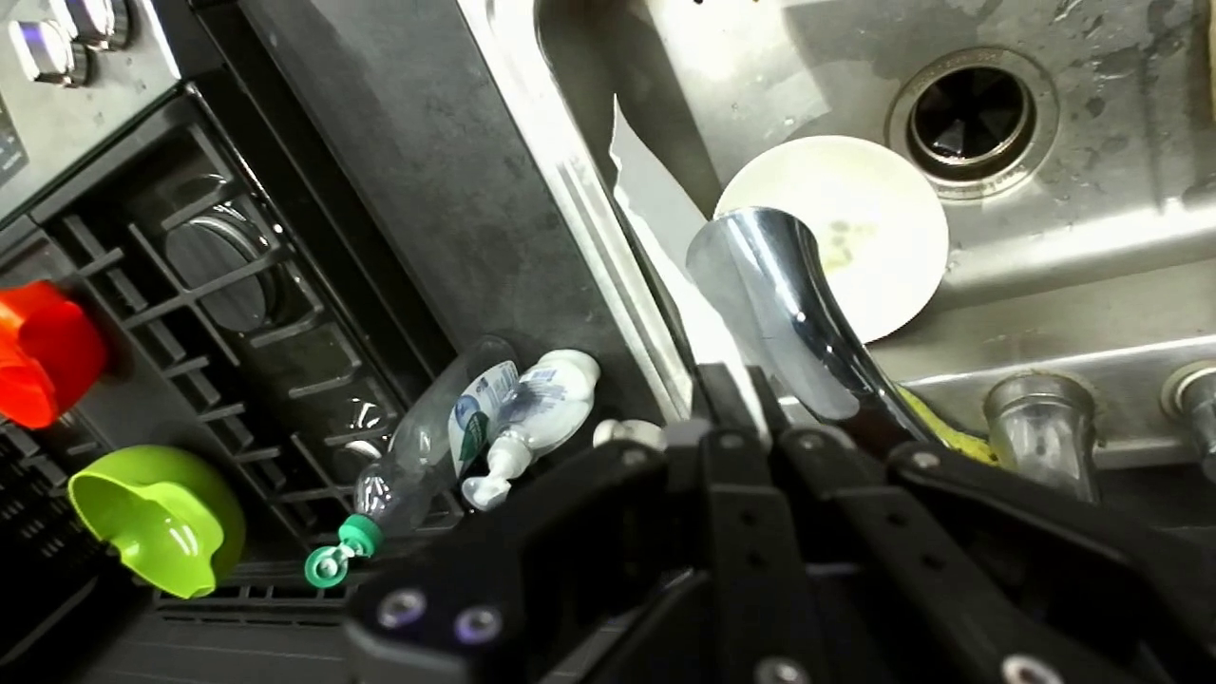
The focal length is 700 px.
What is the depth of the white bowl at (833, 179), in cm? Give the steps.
Real span ~ 16.6 cm
Opposite edges: (767, 151), (933, 292)
Span in the image = sqrt((933 - 767)**2 + (292 - 151)**2) = 218 px
Distance from the camera = focal length * real span / span in the image = 700 * 16.6 / 218 = 53.3 cm
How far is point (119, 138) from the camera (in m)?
0.58
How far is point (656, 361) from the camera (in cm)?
58.3
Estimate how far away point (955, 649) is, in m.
0.07
